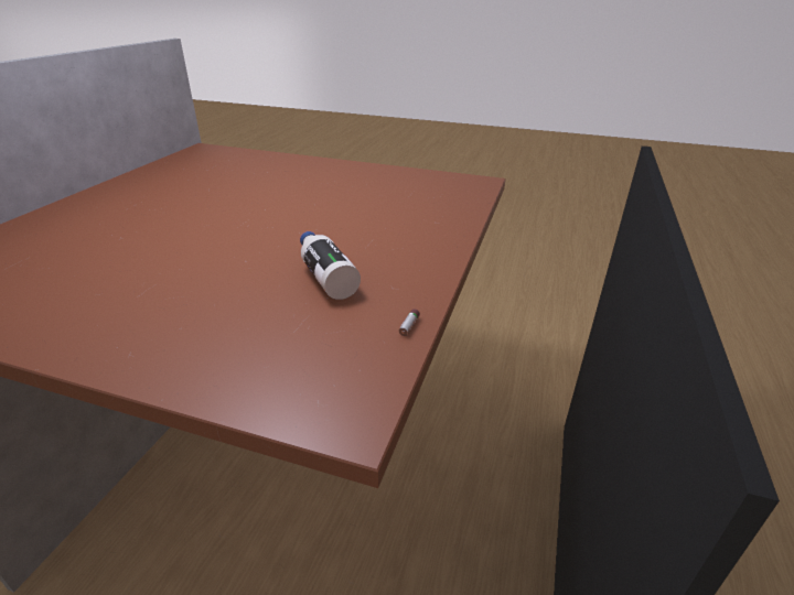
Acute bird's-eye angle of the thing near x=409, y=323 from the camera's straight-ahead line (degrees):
21
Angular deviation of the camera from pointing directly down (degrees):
57
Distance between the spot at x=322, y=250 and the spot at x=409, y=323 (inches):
7.7
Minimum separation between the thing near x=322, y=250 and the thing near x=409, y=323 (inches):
3.9
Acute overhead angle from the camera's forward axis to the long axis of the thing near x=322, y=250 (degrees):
27
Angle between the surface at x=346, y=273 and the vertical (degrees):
0
